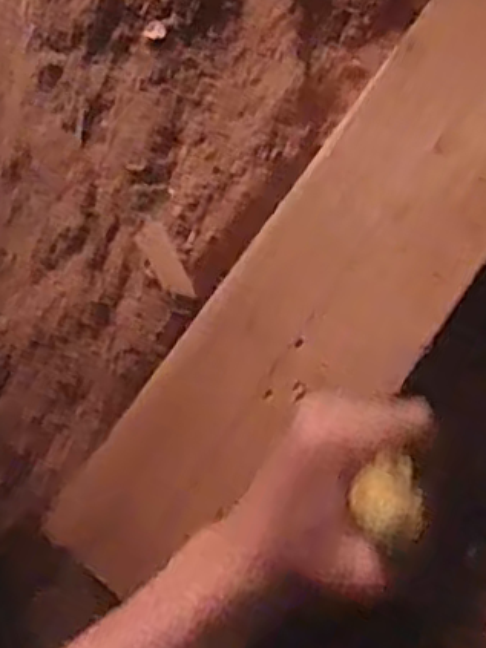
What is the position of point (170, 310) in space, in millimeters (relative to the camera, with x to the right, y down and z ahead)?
(-46, -10, 582)

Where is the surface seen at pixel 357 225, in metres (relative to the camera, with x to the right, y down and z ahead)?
(0.070, -0.060, 0.545)

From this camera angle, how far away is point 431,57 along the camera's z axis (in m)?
0.560

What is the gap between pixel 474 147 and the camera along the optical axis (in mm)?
553

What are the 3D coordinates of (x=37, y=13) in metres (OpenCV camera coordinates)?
(-0.146, -0.220, 0.614)

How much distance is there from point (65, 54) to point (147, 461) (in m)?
0.292

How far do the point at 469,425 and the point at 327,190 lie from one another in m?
0.180

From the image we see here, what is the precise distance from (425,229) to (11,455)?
0.956 feet

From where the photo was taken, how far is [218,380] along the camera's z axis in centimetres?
52.5

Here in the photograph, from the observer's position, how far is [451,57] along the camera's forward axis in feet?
1.839

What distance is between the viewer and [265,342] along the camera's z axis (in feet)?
1.741

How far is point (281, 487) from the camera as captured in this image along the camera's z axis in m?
0.376

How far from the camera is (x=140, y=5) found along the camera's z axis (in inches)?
24.28

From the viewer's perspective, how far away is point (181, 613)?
378 mm

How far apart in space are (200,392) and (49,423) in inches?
4.43

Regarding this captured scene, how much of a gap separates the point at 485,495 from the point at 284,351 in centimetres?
16.4

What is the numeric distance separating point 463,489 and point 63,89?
14.79 inches

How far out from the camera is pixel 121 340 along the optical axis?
58.1 cm
